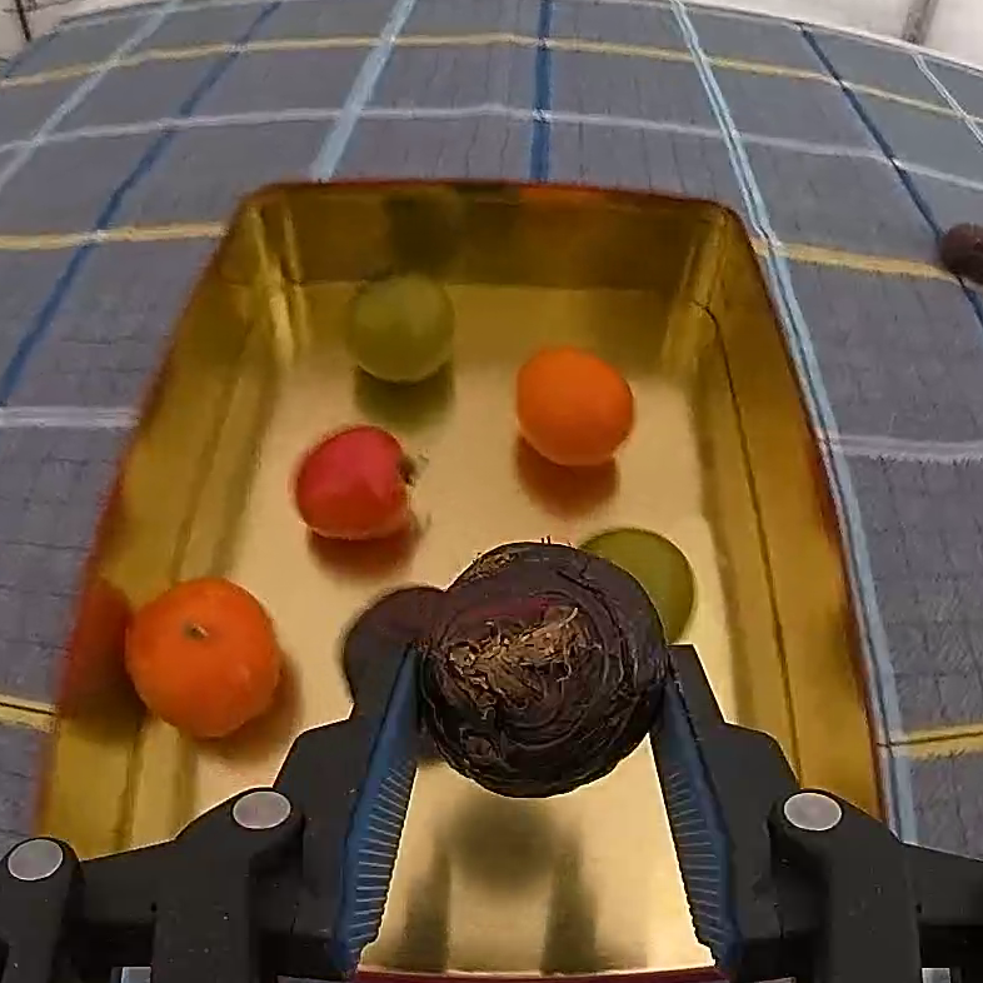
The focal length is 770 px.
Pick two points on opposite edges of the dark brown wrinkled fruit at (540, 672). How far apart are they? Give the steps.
Real span ≈ 3.9 cm
Edge pixels: (501, 793), (581, 552)
Span in the image = √((581 − 501)² + (793 − 552)²) = 254 px
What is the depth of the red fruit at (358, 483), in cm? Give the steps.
Real span ≈ 3.3 cm
Edge pixels: (294, 483), (410, 483)
Span in the image = 410 − 294 = 116 px
Distance from the camera = focal length × real span / span in the image = 770 × 3.3 / 116 = 21.9 cm
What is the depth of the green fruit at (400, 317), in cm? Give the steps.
Real span ≈ 3.6 cm
Edge pixels: (400, 274), (400, 383)
Span in the image = 383 − 274 = 109 px
Distance from the camera = focal length × real span / span in the image = 770 × 3.6 / 109 = 25.4 cm
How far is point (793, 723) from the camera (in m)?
0.186
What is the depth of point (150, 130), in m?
0.367
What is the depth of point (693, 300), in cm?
28.3
